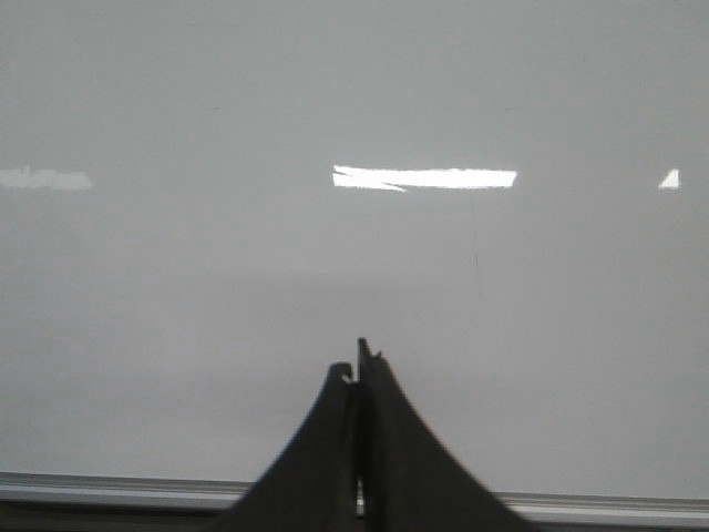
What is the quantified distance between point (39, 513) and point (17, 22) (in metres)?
0.326

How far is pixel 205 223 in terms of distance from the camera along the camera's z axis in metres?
0.355

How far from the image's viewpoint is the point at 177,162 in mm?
355

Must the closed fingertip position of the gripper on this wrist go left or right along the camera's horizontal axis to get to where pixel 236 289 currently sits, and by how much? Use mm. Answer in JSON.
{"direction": "left", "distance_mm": 77}

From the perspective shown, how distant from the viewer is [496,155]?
342 millimetres

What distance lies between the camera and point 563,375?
346mm

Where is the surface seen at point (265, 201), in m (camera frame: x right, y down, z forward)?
(-0.055, -0.034, 0.352)

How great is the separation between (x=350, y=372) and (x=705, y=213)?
31.0 centimetres

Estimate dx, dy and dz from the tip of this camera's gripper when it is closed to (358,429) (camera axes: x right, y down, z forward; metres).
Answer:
(-0.002, -0.004, -0.028)

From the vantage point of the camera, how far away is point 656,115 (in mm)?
336

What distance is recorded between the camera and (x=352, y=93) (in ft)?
1.138

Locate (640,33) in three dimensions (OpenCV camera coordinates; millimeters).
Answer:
(177, -134, 335)

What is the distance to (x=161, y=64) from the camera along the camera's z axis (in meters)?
0.354

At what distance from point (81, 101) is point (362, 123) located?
18.4 centimetres

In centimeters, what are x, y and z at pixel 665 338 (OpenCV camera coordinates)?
(19.5, 5.3, 34.1)

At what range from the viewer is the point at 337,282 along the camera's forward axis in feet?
1.150

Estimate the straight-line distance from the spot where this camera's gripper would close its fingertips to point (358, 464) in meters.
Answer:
0.028

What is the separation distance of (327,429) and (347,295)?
0.265 m

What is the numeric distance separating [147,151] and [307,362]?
0.172m

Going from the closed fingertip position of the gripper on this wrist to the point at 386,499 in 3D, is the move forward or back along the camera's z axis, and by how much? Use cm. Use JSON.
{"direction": "back", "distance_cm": 4.8}

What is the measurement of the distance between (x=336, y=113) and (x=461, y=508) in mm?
308

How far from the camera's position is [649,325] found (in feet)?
1.119
